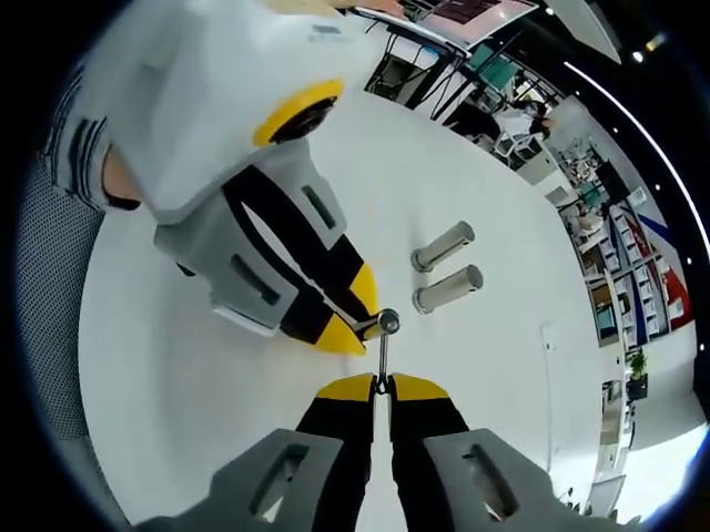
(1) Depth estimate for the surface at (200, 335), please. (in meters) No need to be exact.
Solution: Roughly 0.12 meters.
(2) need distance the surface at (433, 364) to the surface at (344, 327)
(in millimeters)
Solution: Roughly 113 millimeters.
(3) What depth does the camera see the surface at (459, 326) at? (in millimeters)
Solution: Roughly 222 millimeters.
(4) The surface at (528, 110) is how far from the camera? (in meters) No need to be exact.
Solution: Roughly 1.51 meters.
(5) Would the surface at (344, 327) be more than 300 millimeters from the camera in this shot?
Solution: Nope.
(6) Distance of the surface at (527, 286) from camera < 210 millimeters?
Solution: Nope.
